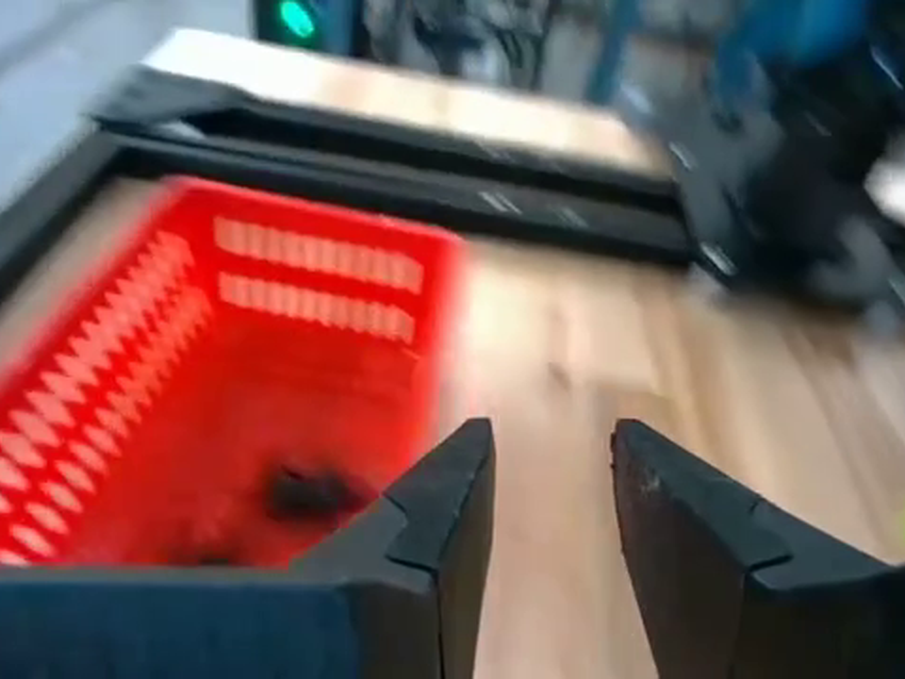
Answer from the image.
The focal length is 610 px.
The end effector points straight at the black trinket after shifting 7.6 cm to the left and 6.0 cm down.
The approach depth from the fingertips to the black trinket is about 7.5 cm.
The red basket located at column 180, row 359 lies at roughly 23.1 cm from the camera.
To line up with the red basket, the gripper must shift left.
